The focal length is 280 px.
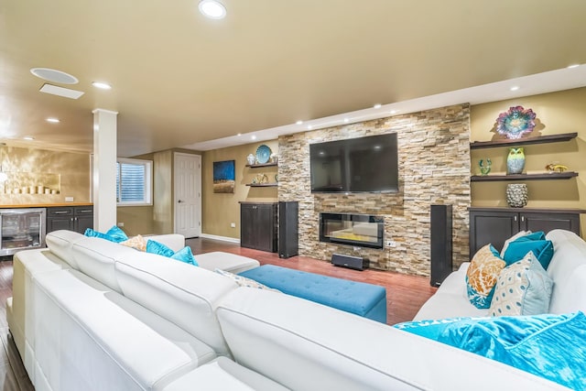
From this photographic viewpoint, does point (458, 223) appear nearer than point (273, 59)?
No

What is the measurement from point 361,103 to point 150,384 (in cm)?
320

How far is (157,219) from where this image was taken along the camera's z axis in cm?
752

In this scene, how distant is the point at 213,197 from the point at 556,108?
674cm

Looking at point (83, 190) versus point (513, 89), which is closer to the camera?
point (513, 89)

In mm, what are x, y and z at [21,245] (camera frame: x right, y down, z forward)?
(-4940, 916, 5016)

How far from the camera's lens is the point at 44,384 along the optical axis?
4.59 ft

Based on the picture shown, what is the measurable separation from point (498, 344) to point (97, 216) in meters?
3.95

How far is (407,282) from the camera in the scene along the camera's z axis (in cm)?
375

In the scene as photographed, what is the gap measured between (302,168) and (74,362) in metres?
4.58

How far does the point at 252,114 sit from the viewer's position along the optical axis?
3.60 metres

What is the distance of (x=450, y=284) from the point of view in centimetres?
222

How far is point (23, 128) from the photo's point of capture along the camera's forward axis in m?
4.30

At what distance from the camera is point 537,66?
227cm

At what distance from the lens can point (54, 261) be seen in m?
1.80

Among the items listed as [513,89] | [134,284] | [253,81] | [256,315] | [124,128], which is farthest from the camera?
[124,128]

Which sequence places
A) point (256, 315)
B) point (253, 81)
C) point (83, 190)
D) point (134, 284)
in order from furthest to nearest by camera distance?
point (83, 190), point (253, 81), point (134, 284), point (256, 315)

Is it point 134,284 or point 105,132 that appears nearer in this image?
point 134,284

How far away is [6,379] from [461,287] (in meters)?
3.15

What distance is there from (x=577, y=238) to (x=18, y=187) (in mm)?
8594

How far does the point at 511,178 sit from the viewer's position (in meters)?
3.43

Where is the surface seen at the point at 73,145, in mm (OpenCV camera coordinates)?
(-4593, -1055, 5773)

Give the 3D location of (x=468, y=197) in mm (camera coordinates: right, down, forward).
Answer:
(2349, 25, 3693)
